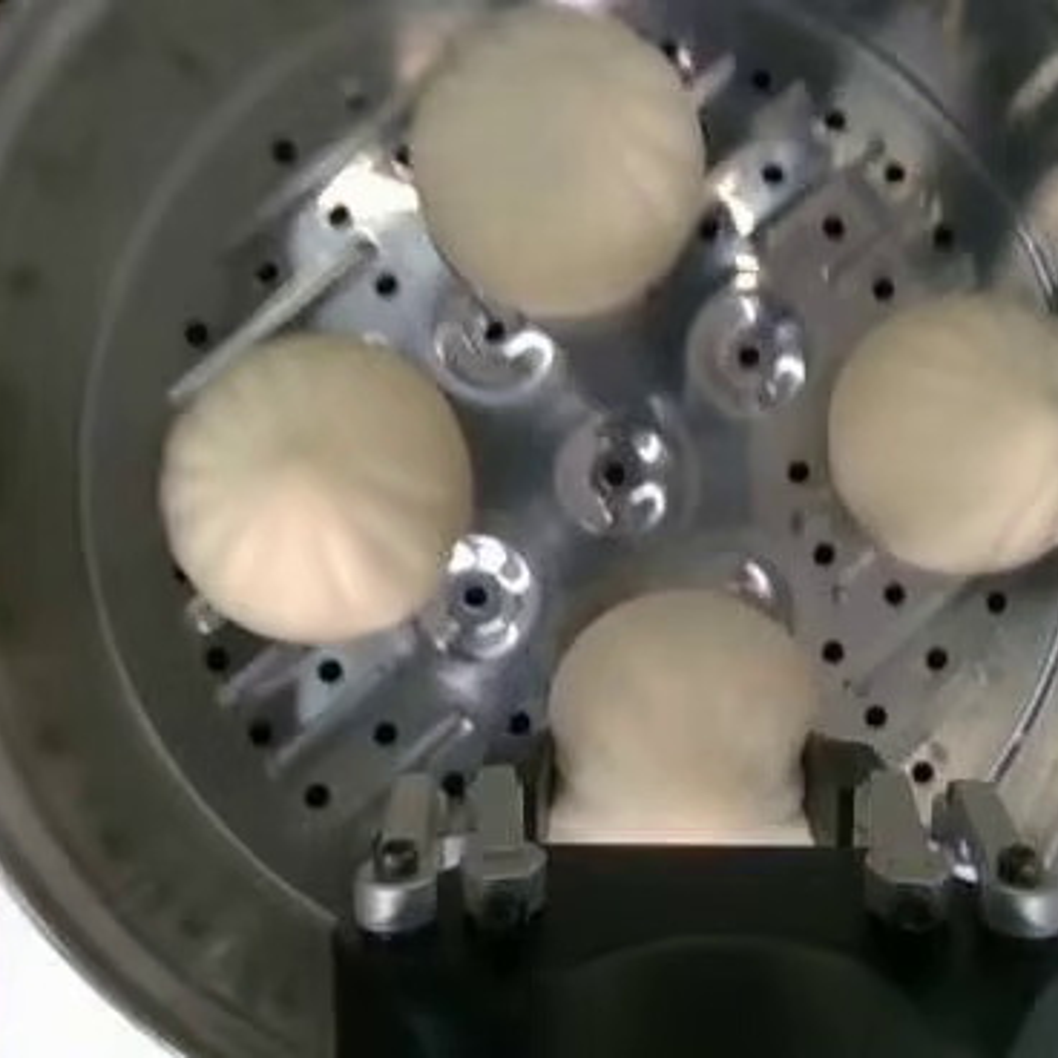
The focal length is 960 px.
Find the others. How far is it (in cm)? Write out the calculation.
Pixel: (556, 159)
Edges: (409, 162), (705, 162)
Span in the image = 705 - 409 = 296 px
Physical span: about 7.4 cm
Distance = focal length * physical span / span in the image = 960 * 7.4 / 296 = 24.0 cm
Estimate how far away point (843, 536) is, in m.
0.274
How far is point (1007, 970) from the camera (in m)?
0.139
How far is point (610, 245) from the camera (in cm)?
23.6
